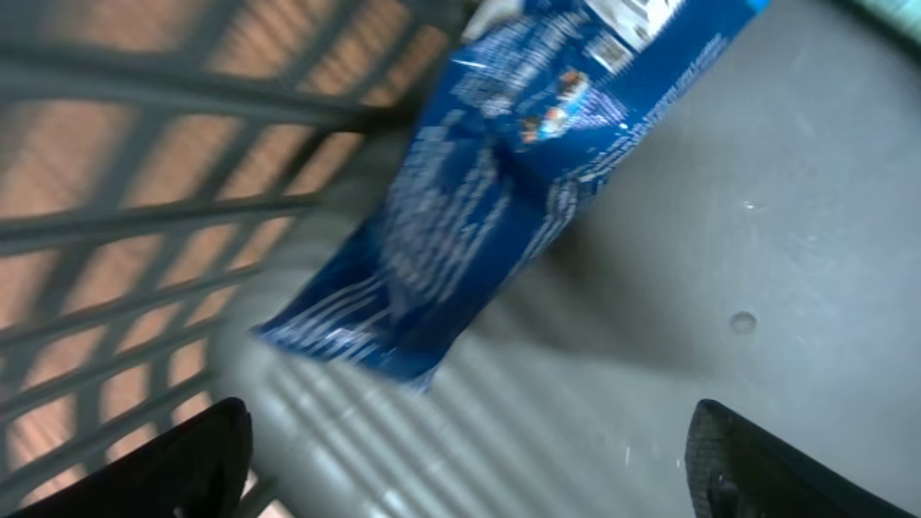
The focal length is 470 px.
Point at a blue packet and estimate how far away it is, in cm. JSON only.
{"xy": [557, 88], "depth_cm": 10.4}
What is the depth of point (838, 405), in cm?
13.6
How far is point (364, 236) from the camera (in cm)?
13.0
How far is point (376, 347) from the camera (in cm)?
12.5
